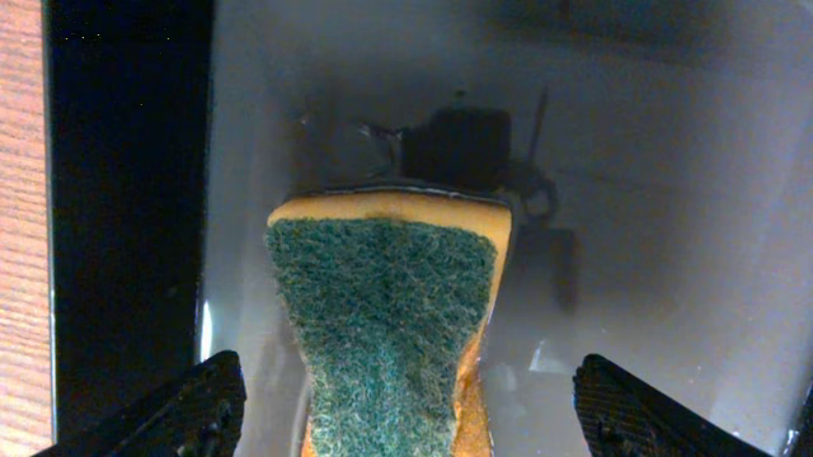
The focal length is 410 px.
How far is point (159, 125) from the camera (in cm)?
9.7
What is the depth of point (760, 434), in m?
0.117
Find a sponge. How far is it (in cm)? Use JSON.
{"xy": [388, 319], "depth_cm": 8.9}
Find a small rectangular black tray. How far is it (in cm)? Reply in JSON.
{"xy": [635, 152], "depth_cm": 10.6}
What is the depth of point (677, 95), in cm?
10.2
